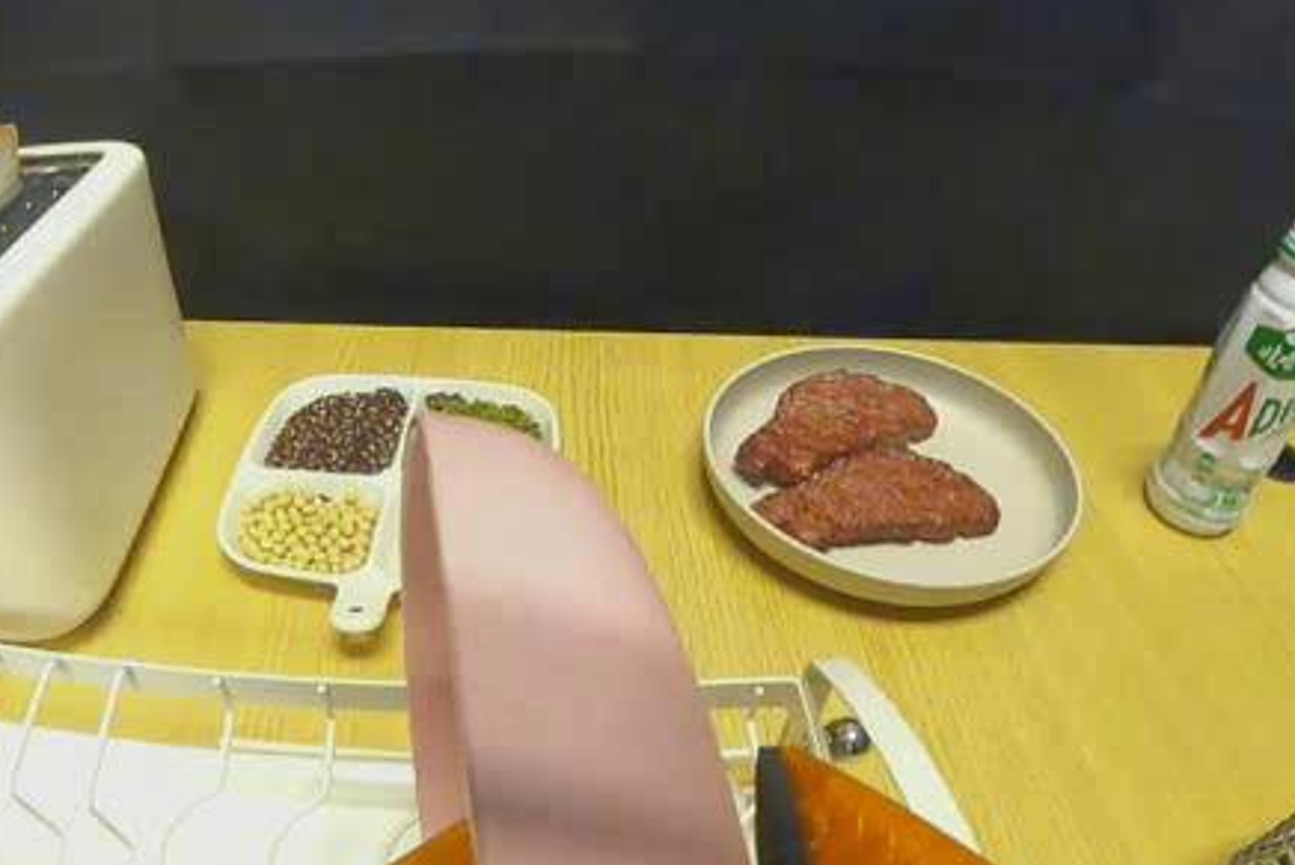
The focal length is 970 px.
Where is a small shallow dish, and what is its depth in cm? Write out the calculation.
Position in the image: (990, 441)
Endpoints: (701, 429), (1076, 523)
Size in the image = √((1076 − 701)² + (523 − 429)²) = 387 px
True size ≈ 21.6 cm
Distance = focal length × true size ÷ size in the image = 970 × 21.6 ÷ 387 = 54.1 cm
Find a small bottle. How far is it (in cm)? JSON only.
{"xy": [1269, 361], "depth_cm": 44.8}
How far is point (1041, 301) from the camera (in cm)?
74.2
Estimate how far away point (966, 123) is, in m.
0.650
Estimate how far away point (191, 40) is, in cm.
53.8
